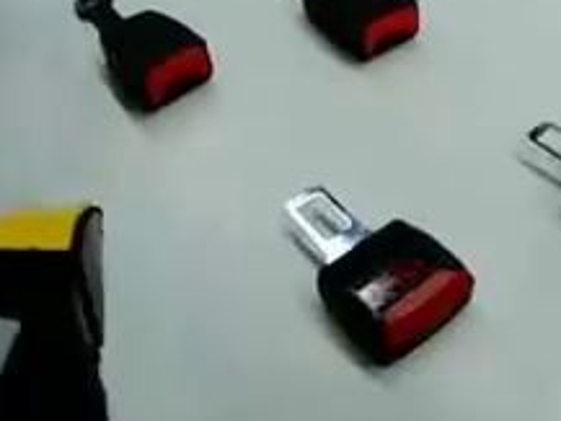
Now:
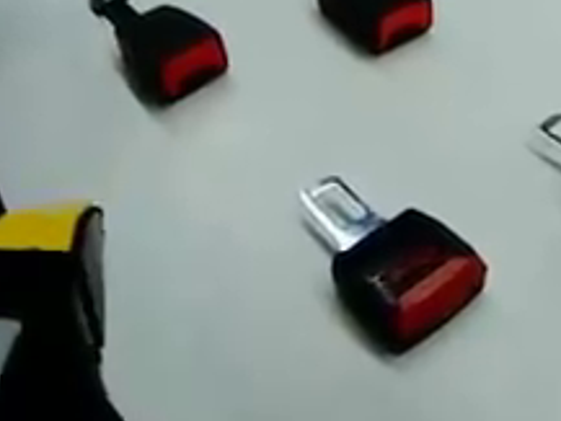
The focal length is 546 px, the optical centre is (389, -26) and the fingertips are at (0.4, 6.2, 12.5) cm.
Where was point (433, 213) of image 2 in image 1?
[418, 224]
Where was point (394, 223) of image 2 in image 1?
[380, 234]
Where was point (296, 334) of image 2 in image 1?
[282, 345]
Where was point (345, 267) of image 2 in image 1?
[330, 279]
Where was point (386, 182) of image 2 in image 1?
[372, 193]
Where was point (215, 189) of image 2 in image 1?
[200, 199]
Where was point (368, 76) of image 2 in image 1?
[354, 82]
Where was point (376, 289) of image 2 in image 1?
[362, 302]
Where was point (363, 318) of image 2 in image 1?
[349, 331]
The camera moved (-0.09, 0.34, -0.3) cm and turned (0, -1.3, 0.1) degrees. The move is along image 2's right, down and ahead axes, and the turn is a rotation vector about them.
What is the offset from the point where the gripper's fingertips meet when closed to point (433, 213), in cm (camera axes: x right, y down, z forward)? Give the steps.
In image 1: (418, 224)
Lens distortion: noticeable, but triangulation still works here
Corrected for the turn = (418, 224) rotated by (0, 1.3, -0.1) degrees = (431, 224)
Shift in y = 224 - 213 = 11 px
Pixels from centre = 224 - (-26) = 250 px
Depth = (focal length * move down - pixels from centre * move ahead) / shift = (546 * 0.34 - 250 * (-0.3)) / 11 = (185.64 - (-75)) / 11 = 260.64 / 11 = 23.7 cm
Right of the camera ~ 2.0 cm
Down from the camera ~ 11.2 cm
From the fingertips = (right, down, depth) - fingertips = (2.0, 11.2, 23.7) - (0.4, 6.2, 12.5) = (1.6, 5.0, 11.2) cm
Would closing now pinch that exact spot? no
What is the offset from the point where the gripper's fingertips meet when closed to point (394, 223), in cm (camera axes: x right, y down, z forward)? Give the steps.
In image 1: (380, 234)
Lens distortion: too large to triangulate
Depth by eye ~ 20.4 cm
Right of the camera ~ 0.2 cm
Down from the camera ~ 10.1 cm
From the fingertips = (right, down, depth) - fingertips = (0.2, 10.1, 20.4) - (0.4, 6.2, 12.5) = (-0.2, 3.9, 7.9) cm
Would closing now pinch that exact spot? no
